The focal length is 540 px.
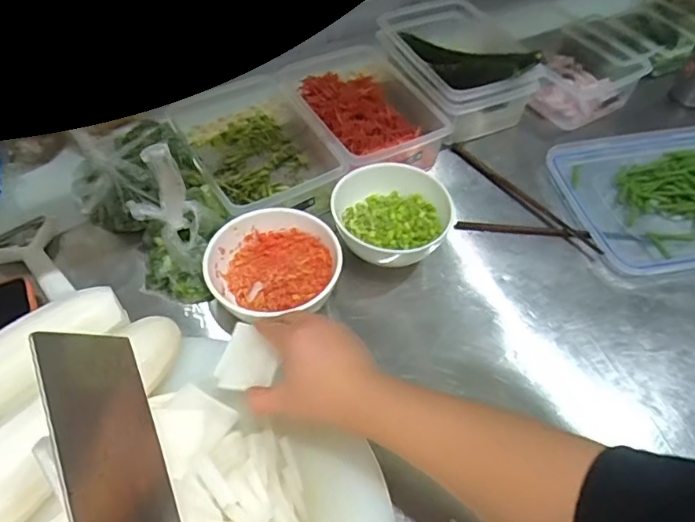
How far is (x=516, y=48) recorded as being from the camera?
78.9cm

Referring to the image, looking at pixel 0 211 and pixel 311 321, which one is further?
pixel 0 211

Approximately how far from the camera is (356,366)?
1.322 ft

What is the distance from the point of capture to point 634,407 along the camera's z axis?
54.4 centimetres

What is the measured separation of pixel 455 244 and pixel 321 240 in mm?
169

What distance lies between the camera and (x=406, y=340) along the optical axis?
598 millimetres

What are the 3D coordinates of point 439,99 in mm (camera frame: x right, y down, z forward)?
(121, -213, 708)

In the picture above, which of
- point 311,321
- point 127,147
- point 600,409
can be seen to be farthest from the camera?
point 127,147

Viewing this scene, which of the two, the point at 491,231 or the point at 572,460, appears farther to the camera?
the point at 491,231

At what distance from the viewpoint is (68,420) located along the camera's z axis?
0.868 ft

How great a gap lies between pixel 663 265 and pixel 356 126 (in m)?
0.432

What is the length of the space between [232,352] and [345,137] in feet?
1.239

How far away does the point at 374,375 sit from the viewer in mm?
397

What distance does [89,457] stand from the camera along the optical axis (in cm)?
26.7

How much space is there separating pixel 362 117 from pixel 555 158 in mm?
273

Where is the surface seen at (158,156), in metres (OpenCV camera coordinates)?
(-0.167, -0.092, 0.473)

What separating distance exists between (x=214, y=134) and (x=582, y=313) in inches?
21.15

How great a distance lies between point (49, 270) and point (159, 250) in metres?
0.124

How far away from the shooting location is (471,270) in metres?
0.636

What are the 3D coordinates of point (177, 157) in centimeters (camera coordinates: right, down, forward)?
(-20.3, -12.3, 63.9)

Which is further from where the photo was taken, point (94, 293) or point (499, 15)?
point (499, 15)

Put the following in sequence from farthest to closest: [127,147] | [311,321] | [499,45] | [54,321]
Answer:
[499,45] → [127,147] → [54,321] → [311,321]

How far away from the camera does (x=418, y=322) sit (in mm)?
611
